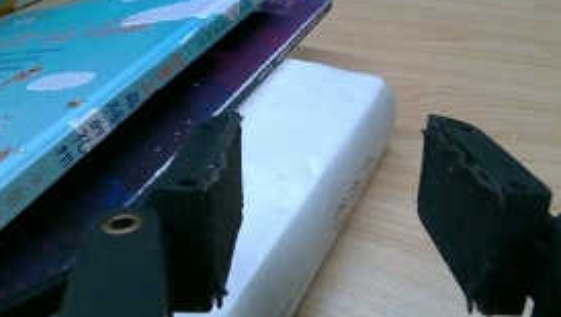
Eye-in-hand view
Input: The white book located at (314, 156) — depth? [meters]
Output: 0.166 m
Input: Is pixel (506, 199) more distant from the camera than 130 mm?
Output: nope
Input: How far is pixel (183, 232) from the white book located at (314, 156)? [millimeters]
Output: 96 mm
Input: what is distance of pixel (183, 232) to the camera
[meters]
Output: 0.075 m
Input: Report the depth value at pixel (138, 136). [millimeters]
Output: 174 mm
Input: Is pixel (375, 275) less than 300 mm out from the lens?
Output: yep
